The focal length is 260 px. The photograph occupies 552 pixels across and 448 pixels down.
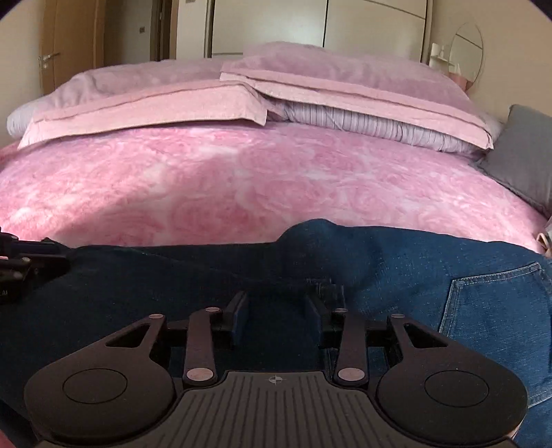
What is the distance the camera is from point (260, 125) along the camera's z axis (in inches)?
21.30

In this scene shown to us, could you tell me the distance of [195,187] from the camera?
0.32m

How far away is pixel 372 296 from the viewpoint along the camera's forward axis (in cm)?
14.7

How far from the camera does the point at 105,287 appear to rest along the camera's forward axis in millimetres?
142

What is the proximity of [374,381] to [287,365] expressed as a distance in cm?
6.9

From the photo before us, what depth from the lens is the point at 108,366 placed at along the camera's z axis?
5.3 cm

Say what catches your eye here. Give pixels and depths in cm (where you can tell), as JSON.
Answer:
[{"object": "back pocket", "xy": [497, 303]}, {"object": "jeans", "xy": [173, 286], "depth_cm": 15.1}, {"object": "round mirror", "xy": [466, 52]}]

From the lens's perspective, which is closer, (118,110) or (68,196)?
(68,196)

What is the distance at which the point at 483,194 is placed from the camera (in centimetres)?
40.1

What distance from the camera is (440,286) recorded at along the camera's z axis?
0.465 ft

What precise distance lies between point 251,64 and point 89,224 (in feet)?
1.59

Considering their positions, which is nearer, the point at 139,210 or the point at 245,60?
the point at 139,210

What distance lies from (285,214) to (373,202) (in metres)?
0.13

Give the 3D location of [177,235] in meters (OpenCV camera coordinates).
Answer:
(-0.100, -0.005, 0.248)

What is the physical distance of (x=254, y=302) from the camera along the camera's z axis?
0.474 feet

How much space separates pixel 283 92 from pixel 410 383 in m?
0.58

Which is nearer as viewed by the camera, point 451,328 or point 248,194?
point 451,328

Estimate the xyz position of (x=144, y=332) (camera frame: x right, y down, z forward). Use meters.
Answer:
(-0.047, 0.033, 0.079)
